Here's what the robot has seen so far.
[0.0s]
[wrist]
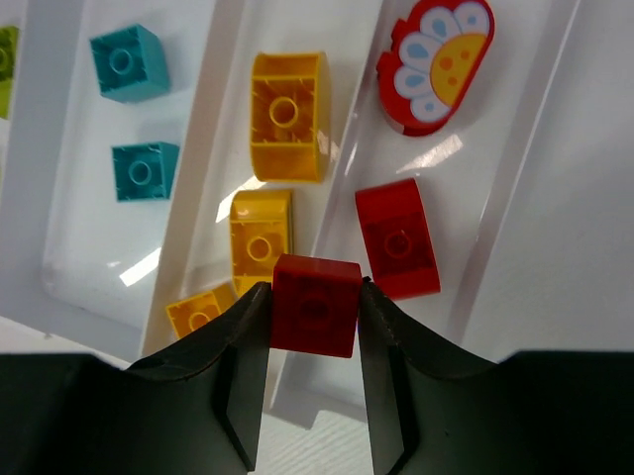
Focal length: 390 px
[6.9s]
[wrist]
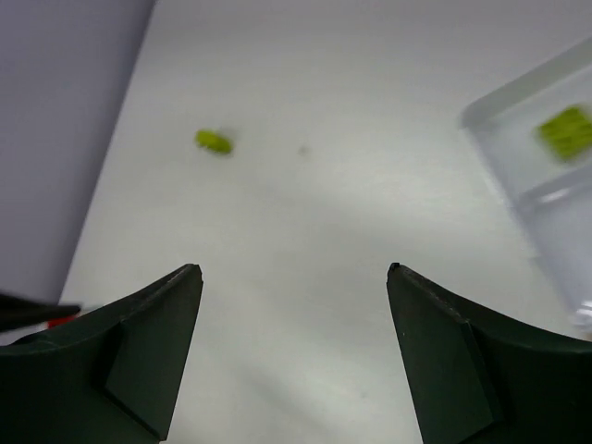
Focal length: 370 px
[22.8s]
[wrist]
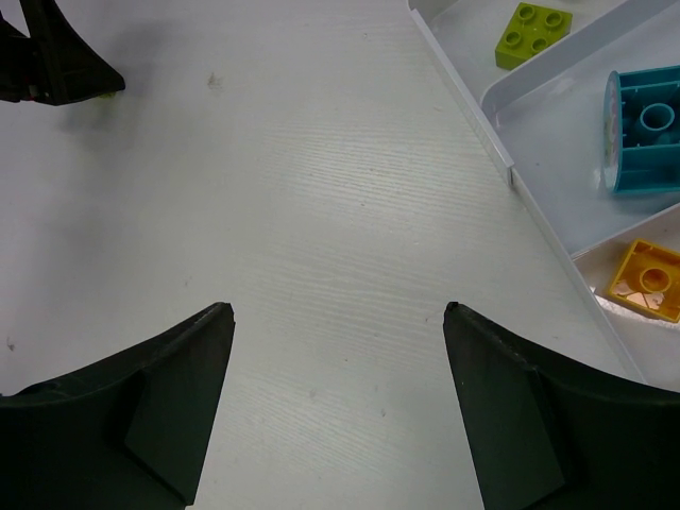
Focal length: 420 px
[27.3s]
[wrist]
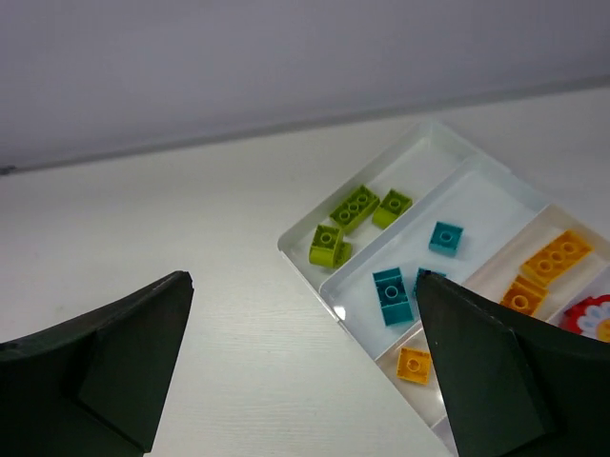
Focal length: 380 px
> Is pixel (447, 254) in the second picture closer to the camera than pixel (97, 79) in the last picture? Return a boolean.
true
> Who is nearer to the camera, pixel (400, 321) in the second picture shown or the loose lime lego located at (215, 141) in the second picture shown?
pixel (400, 321) in the second picture shown
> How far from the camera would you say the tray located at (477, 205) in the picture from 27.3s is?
46.0 cm
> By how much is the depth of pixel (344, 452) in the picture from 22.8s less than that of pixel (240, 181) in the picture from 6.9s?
21.4 cm
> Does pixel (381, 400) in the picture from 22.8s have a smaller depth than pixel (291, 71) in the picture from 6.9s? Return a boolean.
true
